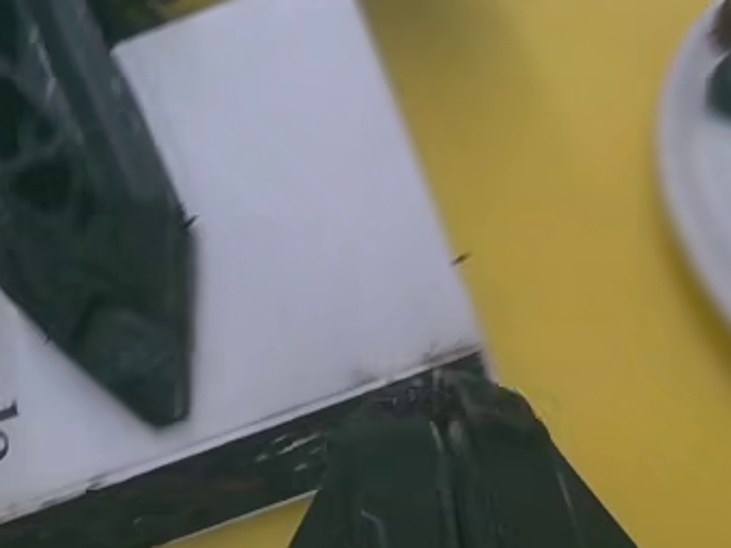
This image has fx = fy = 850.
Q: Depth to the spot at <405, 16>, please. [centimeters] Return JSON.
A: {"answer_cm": 17.9}
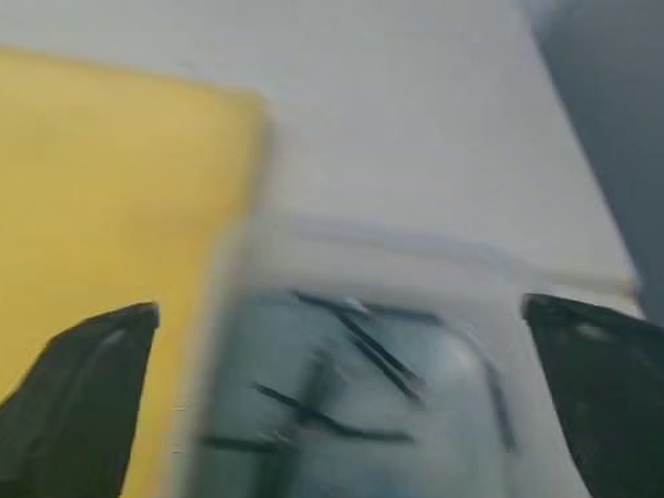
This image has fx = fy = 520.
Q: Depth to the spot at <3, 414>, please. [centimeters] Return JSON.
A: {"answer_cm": 6.2}
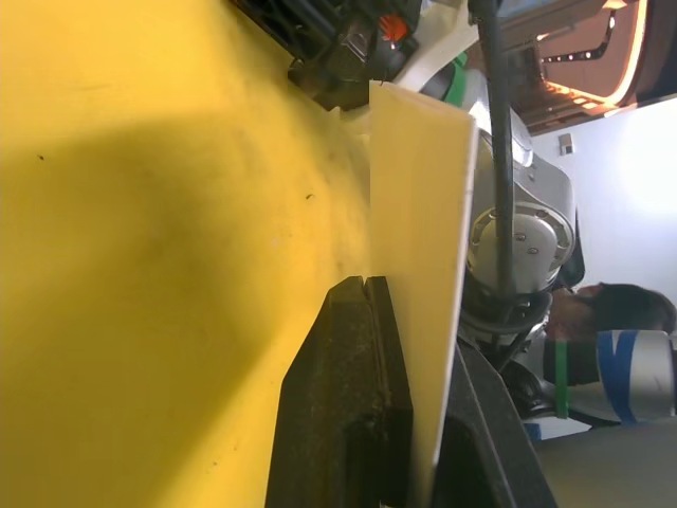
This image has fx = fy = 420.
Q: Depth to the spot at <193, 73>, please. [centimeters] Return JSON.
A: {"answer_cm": 14.4}
